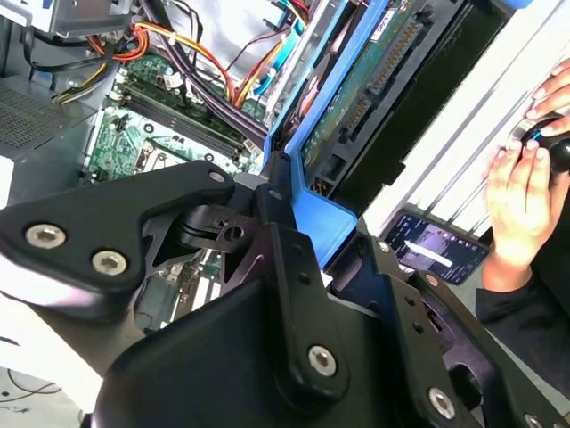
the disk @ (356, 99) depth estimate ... 12 cm
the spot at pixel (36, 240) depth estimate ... 6 cm
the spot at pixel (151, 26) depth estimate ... 28 cm
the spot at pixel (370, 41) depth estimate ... 13 cm
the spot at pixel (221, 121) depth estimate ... 39 cm
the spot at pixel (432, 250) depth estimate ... 50 cm
